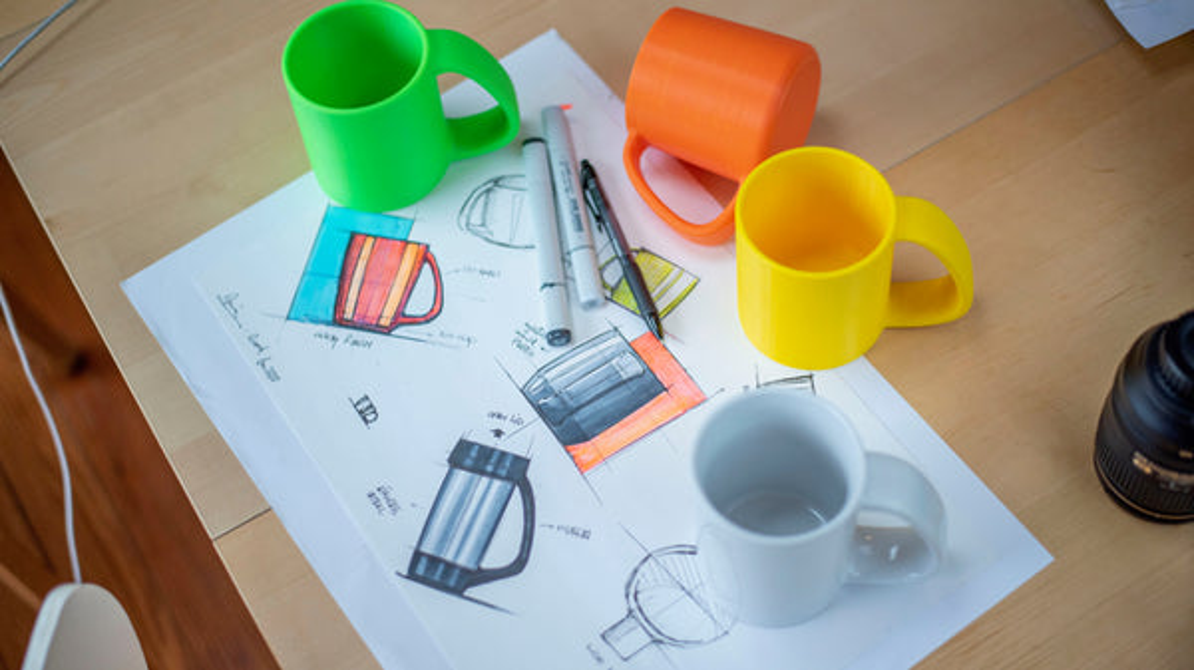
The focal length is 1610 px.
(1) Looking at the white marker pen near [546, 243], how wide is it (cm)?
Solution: 1.2 cm
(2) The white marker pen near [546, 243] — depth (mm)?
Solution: 899 mm
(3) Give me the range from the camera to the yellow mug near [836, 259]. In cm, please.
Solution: 85.2 cm
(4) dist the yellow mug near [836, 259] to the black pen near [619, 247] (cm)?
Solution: 12.2 cm
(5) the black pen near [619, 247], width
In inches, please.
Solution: 0.4 in
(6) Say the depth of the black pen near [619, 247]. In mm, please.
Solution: 896 mm
